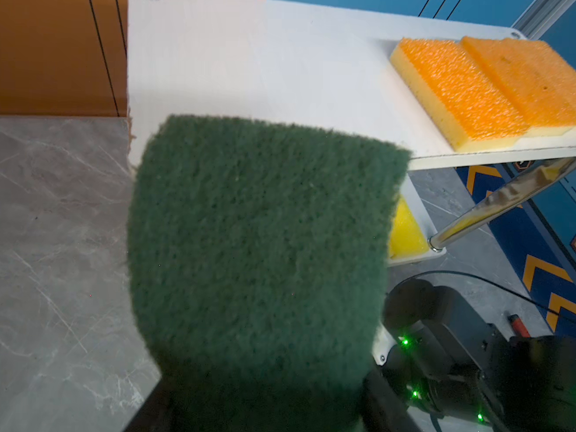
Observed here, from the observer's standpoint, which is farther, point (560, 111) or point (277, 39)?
point (560, 111)

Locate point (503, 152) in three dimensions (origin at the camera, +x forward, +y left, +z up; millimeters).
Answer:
(267, -188, 53)

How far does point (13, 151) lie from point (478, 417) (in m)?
0.735

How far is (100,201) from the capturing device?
1.634 feet

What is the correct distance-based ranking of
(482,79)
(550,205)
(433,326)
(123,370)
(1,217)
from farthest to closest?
(550,205) > (1,217) > (123,370) > (482,79) > (433,326)

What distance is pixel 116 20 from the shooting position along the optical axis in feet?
1.469

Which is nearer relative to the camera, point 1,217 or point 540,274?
point 1,217

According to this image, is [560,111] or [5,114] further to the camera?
[5,114]

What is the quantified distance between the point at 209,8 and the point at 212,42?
0.156ft

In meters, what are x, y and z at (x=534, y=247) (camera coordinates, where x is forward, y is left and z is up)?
(0.716, -0.562, -0.063)

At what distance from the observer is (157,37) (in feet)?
0.706

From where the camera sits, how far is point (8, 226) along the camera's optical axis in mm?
440

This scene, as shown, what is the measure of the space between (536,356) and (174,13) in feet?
1.295

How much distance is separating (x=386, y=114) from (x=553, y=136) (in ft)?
0.599

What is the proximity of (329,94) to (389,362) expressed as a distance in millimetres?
280

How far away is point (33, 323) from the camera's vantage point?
1.311ft

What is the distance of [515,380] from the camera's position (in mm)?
261

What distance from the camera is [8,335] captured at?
1.265ft

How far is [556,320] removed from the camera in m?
0.697

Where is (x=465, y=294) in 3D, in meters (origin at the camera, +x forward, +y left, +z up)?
(0.627, -0.355, -0.144)

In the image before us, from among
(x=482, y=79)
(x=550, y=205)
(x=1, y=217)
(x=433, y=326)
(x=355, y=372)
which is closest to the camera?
(x=355, y=372)

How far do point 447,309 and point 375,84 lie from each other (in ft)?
0.616

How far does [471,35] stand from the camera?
0.372m
